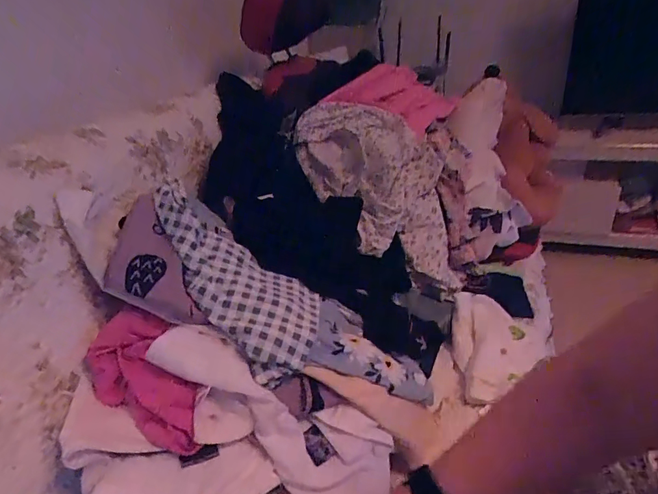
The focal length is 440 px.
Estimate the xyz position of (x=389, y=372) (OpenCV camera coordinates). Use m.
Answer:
(0.082, 0.169, 0.599)

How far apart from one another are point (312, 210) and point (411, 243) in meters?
0.203

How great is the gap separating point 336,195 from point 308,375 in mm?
394

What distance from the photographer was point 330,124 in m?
0.877

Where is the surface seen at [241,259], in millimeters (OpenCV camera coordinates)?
(-123, 18, 619)

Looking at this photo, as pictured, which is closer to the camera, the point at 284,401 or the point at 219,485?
the point at 219,485

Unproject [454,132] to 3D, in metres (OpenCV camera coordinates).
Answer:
(0.296, -0.270, 1.046)

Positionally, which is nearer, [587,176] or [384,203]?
[384,203]

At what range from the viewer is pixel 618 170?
5.648 feet

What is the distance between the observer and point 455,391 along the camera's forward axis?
730mm

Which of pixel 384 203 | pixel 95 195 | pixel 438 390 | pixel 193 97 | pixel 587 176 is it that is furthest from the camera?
pixel 587 176

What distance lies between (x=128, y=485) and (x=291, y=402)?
0.598 feet

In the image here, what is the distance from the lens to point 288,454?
503 mm

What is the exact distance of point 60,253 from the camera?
0.534 metres

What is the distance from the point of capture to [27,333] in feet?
1.606

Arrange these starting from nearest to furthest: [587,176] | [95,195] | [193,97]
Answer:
[95,195]
[193,97]
[587,176]

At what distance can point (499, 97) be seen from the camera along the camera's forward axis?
3.726ft

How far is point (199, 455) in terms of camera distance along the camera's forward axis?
0.460 metres

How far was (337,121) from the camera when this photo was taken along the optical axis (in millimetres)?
883

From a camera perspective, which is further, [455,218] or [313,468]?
[455,218]

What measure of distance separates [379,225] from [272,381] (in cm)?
38.5

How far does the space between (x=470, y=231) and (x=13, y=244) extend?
31.75 inches

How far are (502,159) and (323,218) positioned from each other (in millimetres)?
622
